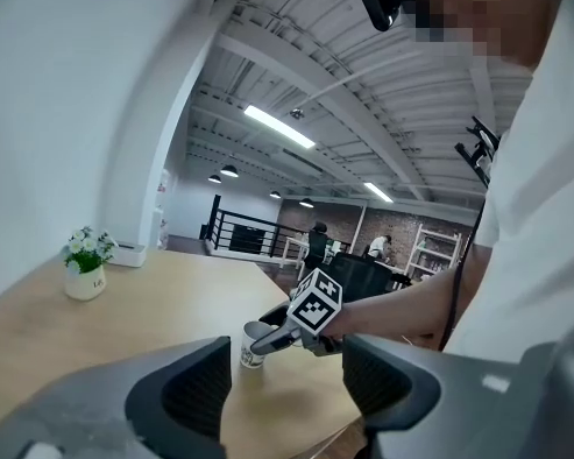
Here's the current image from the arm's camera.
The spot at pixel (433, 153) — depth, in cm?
243.1cm

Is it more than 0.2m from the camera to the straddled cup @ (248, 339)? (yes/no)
Yes

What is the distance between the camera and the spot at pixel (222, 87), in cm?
247.0cm

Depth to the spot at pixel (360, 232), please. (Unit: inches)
188.9in

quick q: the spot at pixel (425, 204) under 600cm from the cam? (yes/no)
Yes

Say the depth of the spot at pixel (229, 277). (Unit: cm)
80.0cm

